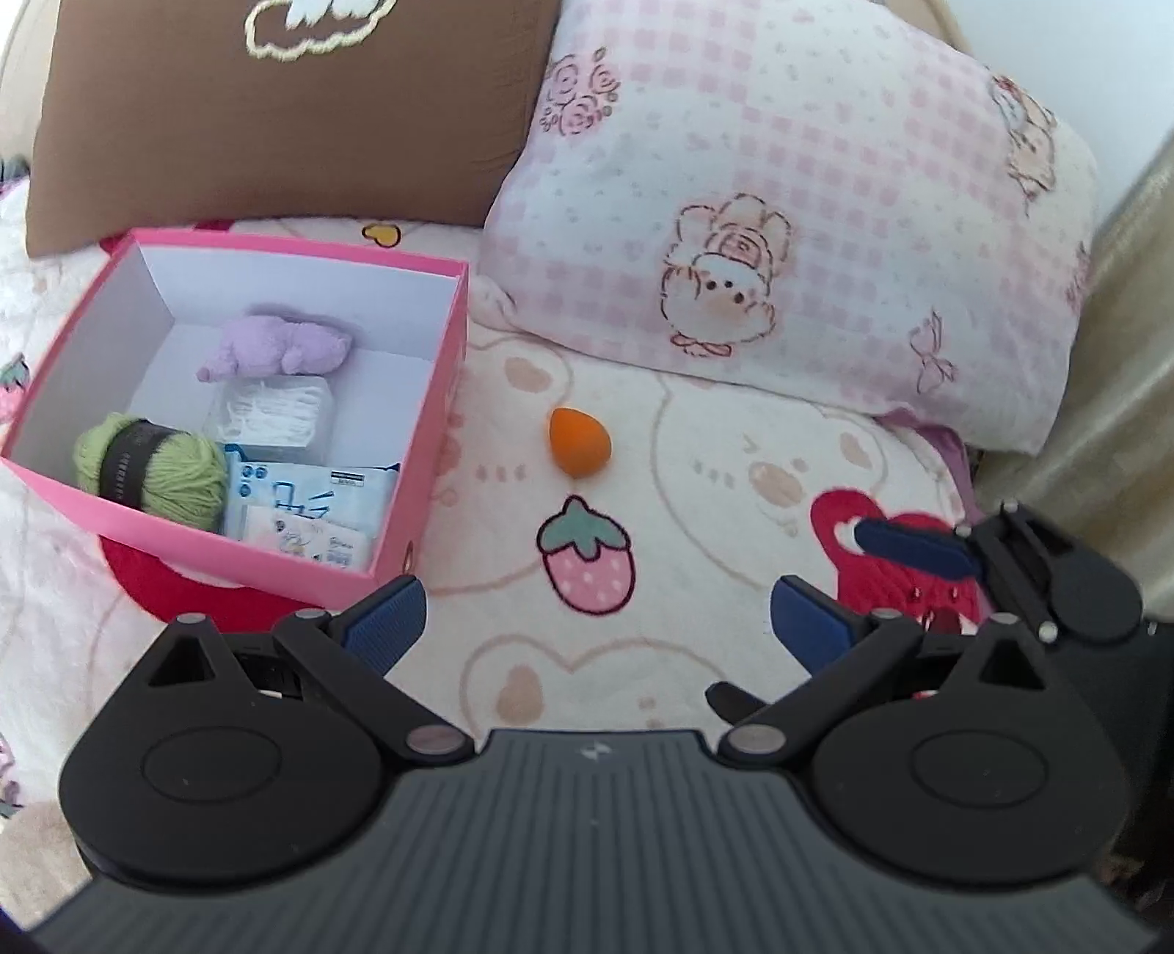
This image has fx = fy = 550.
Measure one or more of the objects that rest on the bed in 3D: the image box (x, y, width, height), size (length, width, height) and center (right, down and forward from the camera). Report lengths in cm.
orange ball: [549, 407, 63, 71]; [4.3, 3.8, 3.0]; [-0.6, -2.3, 38.4] cm

